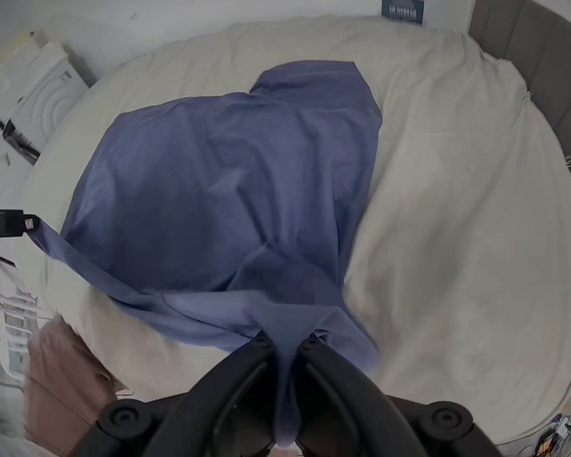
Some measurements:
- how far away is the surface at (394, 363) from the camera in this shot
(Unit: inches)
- 6.9 in.
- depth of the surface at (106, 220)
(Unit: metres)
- 0.316 m.
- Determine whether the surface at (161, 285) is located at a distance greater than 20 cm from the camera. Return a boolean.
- True
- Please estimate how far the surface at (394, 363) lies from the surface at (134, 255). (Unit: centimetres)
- 35.4 cm.
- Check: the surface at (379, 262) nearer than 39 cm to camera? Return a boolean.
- True
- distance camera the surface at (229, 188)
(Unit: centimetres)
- 27.3 cm.
